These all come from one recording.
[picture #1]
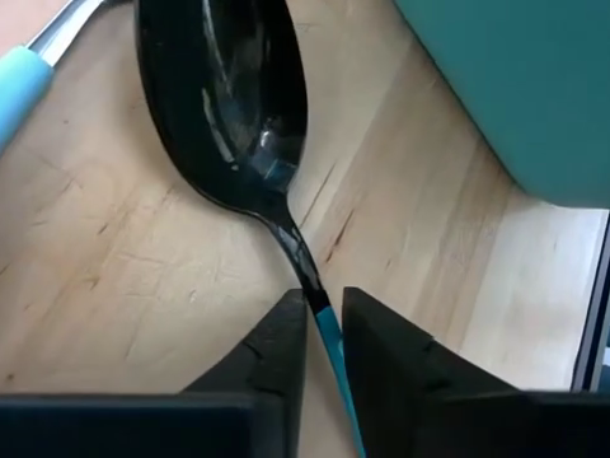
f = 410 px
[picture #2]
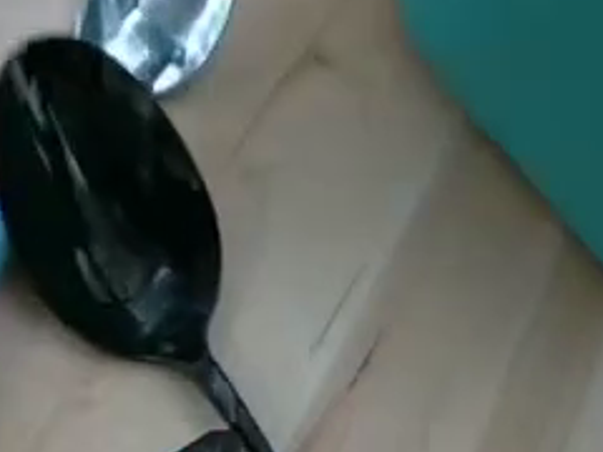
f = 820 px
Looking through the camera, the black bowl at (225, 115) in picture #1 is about 9 centimetres away.
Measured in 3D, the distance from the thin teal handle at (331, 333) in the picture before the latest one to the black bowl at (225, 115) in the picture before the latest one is 6 centimetres.
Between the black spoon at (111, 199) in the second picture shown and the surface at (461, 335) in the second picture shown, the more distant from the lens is the surface at (461, 335) in the second picture shown.
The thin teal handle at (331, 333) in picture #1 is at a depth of 10 centimetres.
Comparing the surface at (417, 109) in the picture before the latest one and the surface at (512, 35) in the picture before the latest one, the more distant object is the surface at (417, 109) in the picture before the latest one.
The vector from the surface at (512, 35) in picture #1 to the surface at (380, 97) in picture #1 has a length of 4 centimetres.
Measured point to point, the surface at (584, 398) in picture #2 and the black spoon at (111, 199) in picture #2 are 14 centimetres apart.
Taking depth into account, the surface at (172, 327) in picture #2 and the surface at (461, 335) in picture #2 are 8 centimetres apart.
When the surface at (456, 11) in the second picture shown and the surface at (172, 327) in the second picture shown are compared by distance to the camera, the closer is the surface at (172, 327) in the second picture shown.
